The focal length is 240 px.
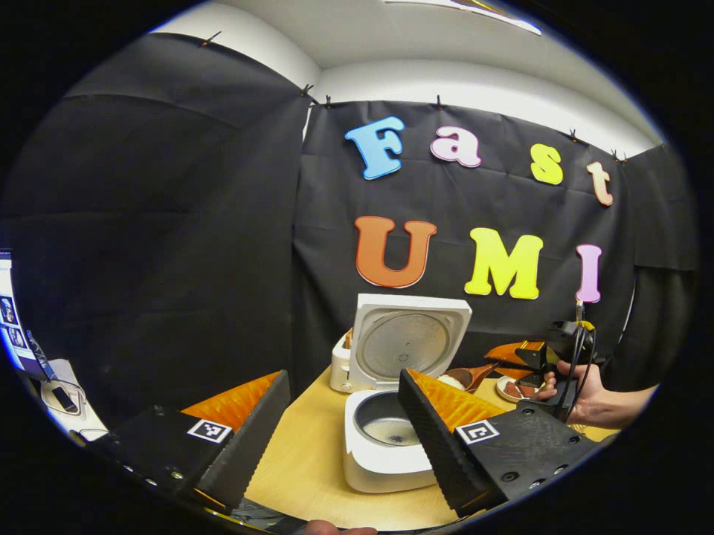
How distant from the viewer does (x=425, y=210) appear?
871mm

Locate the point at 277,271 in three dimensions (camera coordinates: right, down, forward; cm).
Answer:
(-29.8, 1.7, 85.1)

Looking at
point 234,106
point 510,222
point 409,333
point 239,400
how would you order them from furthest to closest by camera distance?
point 510,222 > point 234,106 > point 409,333 > point 239,400

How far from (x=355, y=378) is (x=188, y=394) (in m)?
0.567

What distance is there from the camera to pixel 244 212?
69.5 cm

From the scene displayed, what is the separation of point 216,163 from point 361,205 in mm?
573

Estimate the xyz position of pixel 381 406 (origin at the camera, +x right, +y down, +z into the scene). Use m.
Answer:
(0.055, 0.340, 0.427)

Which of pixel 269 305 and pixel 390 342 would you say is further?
pixel 269 305

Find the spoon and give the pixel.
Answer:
(467, 377)

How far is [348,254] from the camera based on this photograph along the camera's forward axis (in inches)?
36.35

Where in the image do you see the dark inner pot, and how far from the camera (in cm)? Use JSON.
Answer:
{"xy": [390, 425], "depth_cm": 41.2}

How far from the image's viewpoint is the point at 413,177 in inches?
34.25

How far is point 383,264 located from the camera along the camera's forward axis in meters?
0.904

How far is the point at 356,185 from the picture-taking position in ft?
3.014

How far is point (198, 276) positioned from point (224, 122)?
56.1 centimetres

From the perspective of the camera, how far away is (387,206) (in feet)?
2.955

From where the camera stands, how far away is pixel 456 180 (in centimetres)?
83.6

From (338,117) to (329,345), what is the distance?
1187mm

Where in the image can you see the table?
(303, 475)
